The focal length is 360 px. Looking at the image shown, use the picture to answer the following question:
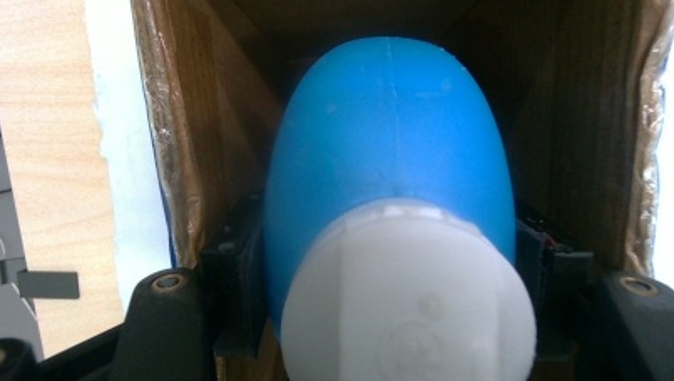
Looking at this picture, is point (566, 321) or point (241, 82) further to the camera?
point (241, 82)

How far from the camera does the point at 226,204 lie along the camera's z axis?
0.085 meters

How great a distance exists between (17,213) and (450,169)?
32.7 cm

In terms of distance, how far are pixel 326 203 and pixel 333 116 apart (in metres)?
0.017

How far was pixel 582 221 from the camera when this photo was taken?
0.073 metres

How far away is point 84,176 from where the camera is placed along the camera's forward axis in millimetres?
263

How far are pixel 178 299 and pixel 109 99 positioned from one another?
0.229 metres

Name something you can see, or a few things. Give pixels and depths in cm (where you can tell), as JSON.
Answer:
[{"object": "white cap", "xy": [408, 306], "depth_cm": 5.4}, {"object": "blue bottle", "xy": [388, 137], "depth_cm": 6.8}, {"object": "open cardboard box", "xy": [194, 137]}]

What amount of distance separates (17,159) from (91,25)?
115 millimetres

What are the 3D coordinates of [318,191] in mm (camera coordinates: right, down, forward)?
(-3, 0, 69)

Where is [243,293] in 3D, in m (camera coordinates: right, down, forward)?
(-0.018, 0.020, 0.070)

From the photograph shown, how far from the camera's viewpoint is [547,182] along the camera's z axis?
8.5cm

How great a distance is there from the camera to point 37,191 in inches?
10.50

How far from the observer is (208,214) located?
0.073 metres

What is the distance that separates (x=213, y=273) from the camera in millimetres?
69

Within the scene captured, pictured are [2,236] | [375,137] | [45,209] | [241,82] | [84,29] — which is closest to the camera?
[375,137]

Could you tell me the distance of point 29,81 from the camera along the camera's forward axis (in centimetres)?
25.6

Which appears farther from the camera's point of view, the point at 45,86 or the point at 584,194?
the point at 45,86
